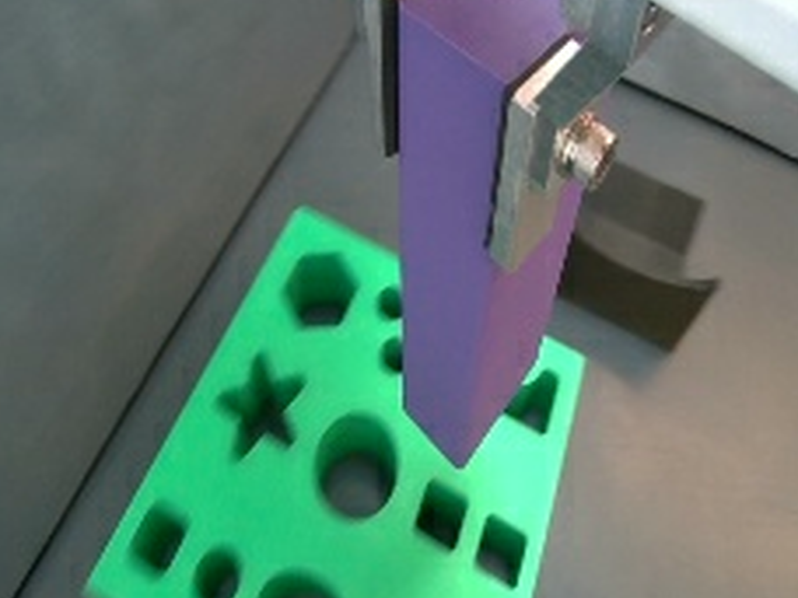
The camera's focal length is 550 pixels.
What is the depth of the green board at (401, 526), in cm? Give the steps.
True size ~ 22.8 cm
Endpoints: (184, 410), (529, 595)
Apparent size = sqrt((529 - 184)**2 + (595 - 410)**2) = 391 px
Depth = focal length * true size / apparent size = 550 * 22.8 / 391 = 32.1 cm
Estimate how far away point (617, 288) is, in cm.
43.1
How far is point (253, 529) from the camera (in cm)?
31.9
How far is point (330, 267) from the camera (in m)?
0.417
